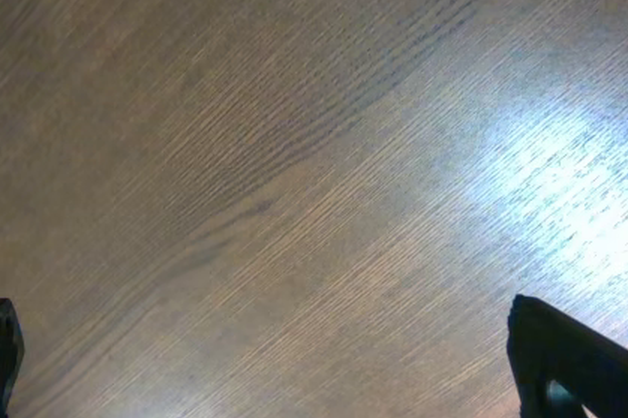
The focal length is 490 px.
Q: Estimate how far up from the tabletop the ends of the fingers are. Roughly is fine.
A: The drop is 8 inches.
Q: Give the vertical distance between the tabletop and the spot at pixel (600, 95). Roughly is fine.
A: Its height is 0 inches.
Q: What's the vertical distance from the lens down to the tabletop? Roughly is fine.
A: The camera is at 11 inches.
